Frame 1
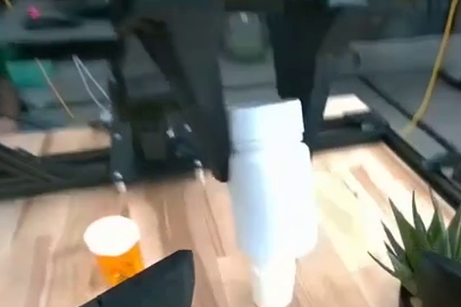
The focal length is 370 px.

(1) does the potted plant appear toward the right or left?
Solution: right
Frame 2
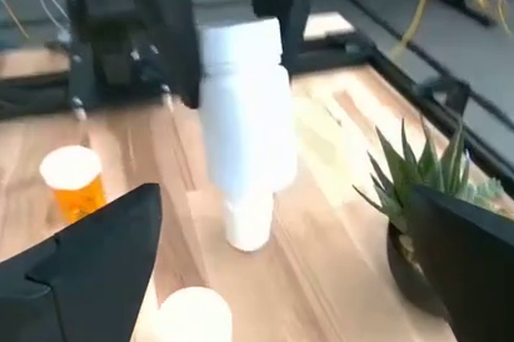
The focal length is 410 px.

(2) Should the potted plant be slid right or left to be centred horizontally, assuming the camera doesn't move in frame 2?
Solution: left
